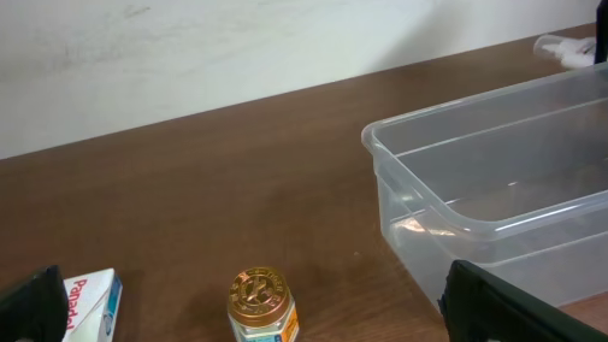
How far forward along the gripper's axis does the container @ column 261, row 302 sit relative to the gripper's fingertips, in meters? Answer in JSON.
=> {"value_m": 0.099}
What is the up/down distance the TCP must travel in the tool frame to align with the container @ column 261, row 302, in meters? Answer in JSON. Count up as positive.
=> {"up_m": -0.117}
